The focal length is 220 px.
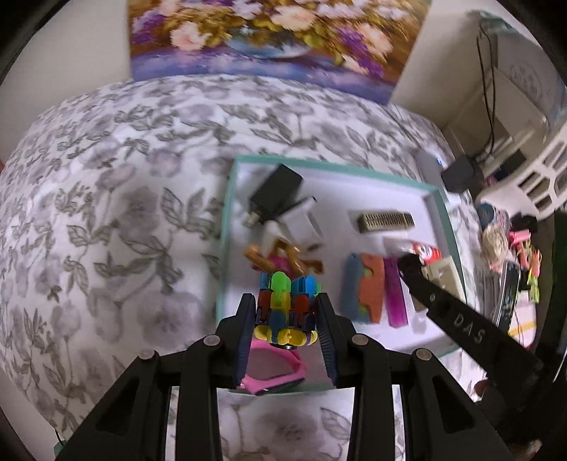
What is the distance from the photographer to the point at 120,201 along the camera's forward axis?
0.690 ft

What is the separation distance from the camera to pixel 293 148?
0.888 feet

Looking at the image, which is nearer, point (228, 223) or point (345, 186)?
point (228, 223)

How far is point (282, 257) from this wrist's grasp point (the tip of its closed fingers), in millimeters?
41

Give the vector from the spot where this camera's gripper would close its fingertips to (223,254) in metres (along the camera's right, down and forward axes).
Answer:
(-0.051, -0.026, 0.053)

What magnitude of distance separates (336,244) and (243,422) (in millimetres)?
209

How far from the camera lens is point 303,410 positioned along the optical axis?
0.164m

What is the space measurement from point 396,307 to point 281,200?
0.165 m

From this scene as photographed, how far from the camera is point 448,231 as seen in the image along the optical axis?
0.245 meters

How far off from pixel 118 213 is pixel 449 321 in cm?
31.7

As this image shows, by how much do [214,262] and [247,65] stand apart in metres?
0.393

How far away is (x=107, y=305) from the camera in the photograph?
0.168 meters

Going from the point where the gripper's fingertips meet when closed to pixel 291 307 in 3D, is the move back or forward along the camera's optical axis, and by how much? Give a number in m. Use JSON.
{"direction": "back", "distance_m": 0.020}

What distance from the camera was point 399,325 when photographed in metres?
0.198

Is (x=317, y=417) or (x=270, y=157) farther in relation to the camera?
(x=270, y=157)

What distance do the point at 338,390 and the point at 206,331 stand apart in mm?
142

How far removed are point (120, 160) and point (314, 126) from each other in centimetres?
29.8

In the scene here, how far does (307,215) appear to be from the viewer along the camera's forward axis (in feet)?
0.584

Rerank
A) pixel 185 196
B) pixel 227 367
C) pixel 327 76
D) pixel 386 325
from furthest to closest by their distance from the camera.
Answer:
pixel 327 76 → pixel 185 196 → pixel 386 325 → pixel 227 367

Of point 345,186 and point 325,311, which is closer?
point 325,311

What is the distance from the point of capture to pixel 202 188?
0.764ft

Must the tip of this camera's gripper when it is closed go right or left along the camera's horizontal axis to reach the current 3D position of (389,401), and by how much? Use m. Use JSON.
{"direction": "right", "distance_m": 0.030}

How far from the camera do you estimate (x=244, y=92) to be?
0.313 meters

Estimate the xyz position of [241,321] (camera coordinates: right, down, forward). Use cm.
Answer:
(-1.7, 3.3, 8.8)

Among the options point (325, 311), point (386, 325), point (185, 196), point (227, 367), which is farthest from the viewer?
point (185, 196)

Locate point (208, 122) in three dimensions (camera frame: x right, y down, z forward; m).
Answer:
(-0.110, -0.180, 0.273)

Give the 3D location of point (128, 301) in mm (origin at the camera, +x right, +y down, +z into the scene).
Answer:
(-156, 59, 175)
